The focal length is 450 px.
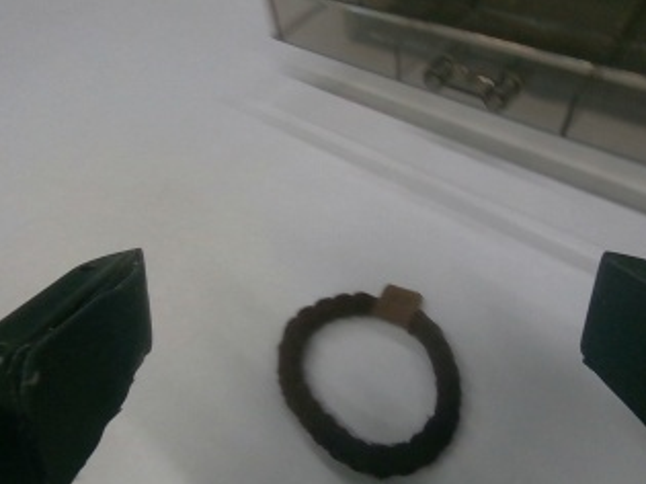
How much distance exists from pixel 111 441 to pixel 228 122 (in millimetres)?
168

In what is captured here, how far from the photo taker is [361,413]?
0.145 metres

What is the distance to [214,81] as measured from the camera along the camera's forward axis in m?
0.276

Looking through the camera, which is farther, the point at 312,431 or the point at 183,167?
the point at 183,167

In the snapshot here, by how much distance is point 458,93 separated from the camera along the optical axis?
17.0cm

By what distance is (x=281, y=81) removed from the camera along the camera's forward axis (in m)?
0.267

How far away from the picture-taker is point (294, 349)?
0.158 metres

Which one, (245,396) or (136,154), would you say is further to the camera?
(136,154)

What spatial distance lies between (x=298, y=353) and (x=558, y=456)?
3.37 inches

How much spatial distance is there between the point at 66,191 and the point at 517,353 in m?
0.224

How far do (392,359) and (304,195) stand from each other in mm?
88

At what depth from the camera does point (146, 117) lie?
0.857 feet

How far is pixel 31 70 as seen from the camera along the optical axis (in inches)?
12.40

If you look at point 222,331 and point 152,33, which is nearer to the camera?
point 222,331

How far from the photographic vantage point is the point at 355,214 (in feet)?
0.645

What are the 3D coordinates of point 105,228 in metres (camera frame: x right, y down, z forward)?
(-0.103, -0.006, 0.211)

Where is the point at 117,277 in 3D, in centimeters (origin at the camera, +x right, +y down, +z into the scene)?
(-3.6, 0.6, 7.8)

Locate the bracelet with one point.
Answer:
[443, 382]
